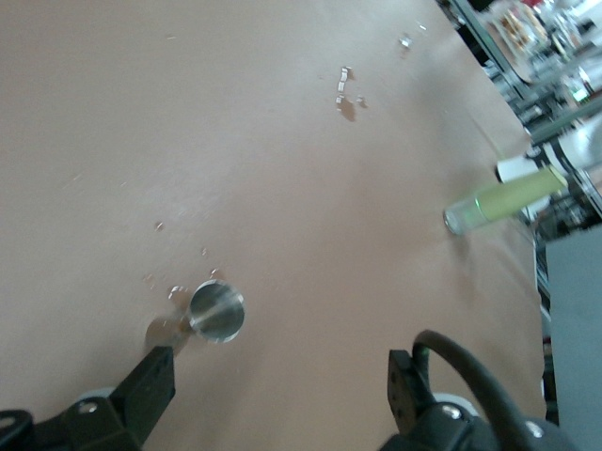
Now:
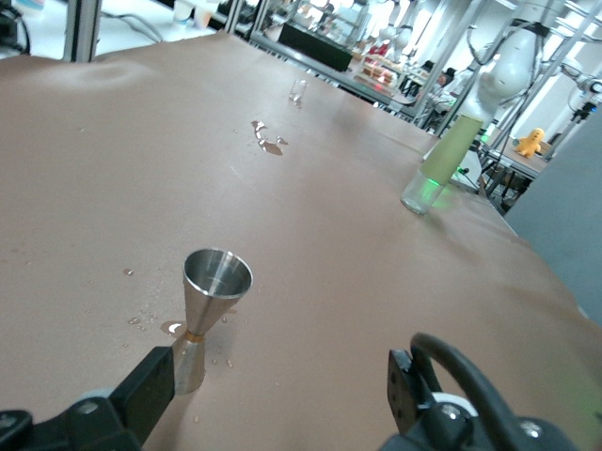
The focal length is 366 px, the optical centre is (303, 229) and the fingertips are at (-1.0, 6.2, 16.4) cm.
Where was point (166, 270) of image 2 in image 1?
[190, 232]
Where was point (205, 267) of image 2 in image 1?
[208, 296]
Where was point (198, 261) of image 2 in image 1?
[204, 292]
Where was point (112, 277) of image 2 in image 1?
[144, 227]
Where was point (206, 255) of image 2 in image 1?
[213, 288]
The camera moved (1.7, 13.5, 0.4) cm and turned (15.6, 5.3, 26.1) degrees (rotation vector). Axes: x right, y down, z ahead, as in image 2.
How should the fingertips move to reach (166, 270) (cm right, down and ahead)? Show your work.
In image 1: (190, 232)
Lens distortion: small
Corrected for the turn = (190, 232) rotated by (-15.6, -5.3, -26.1) degrees = (183, 396)
Shift in y = 396 - 270 = 126 px
Pixels from centre = 396 - 229 = 167 px
Depth = (focal length * move down - pixels from centre * move ahead) / shift = (366 * 13.5 - 167 * 0.4) / 126 = (4941 - 66.8) / 126 = 4874.2 / 126 = 38.7 cm
Right of the camera ≈ -14.7 cm
Down from the camera ≈ 4.3 cm
Offset = (right, down, depth) - fingertips = (-14.7, 4.3, 38.7) - (-1.0, 6.2, 16.4) = (-13.7, -1.9, 22.3) cm
If I closed now, would that point be between the fingertips? no
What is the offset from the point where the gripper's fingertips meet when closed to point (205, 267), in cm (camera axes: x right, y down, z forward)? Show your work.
In image 1: (208, 296)
Lens distortion: small
Corrected for the turn = (208, 296) rotated by (-15.6, -5.3, -26.1) degrees = (229, 457)
Shift in y = 457 - 267 = 190 px
Pixels from centre = 457 - 229 = 228 px
Depth = (focal length * move down - pixels from centre * move ahead) / shift = (366 * 13.5 - 228 * 0.4) / 190 = (4941 - 91.2) / 190 = 4849.8 / 190 = 25.5 cm
Right of the camera = (x - centre x) * depth / focal length = (205 - 303) * 25.5 / 366 = -6.8 cm
Down from the camera = (y - centre y) * depth / focal length = (267 - 229) * 25.5 / 366 = 2.6 cm
Offset = (right, down, depth) - fingertips = (-6.8, 2.6, 25.5) - (-1.0, 6.2, 16.4) = (-5.8, -3.6, 9.1) cm
If I closed now, would that point be between the fingertips? no
